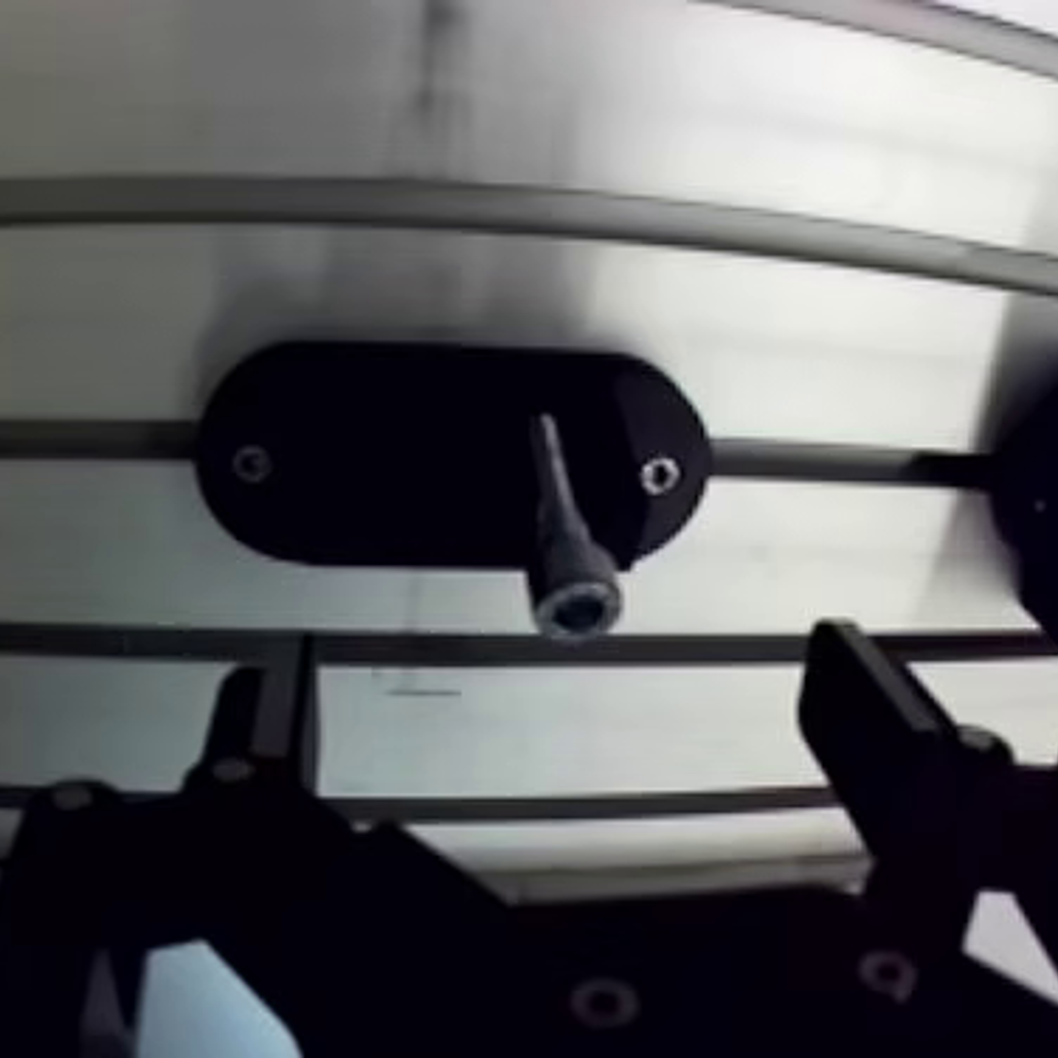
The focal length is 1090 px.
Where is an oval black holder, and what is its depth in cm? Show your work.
Pixel: (372, 460)
Endpoints: (198, 449), (707, 473)
Size in pixels = √((707 - 198)² + (473 - 449)²) = 510 px
Physical size ≈ 10.3 cm
Distance = focal length × physical size / size in pixels = 1090 × 10.3 / 510 = 22.0 cm
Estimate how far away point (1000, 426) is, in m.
0.225
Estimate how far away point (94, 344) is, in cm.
20.8
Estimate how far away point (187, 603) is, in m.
0.237
